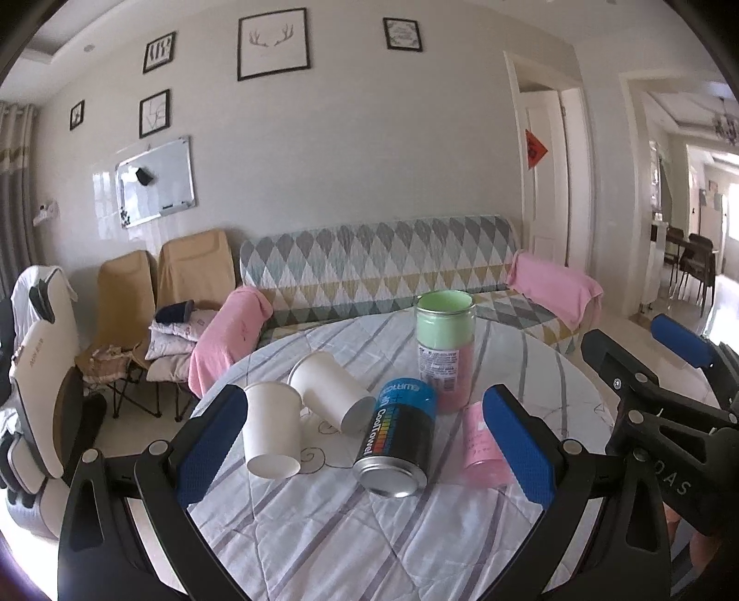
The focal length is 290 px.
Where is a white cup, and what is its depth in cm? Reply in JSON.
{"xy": [329, 391], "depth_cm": 28.7}
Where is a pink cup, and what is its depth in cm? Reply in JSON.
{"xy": [486, 466], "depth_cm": 18.7}
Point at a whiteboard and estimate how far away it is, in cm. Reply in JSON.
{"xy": [170, 193], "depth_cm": 126.7}
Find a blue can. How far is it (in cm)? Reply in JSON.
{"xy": [391, 466], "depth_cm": 19.1}
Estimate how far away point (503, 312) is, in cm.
125.0
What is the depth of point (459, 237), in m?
1.468
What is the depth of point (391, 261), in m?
1.420
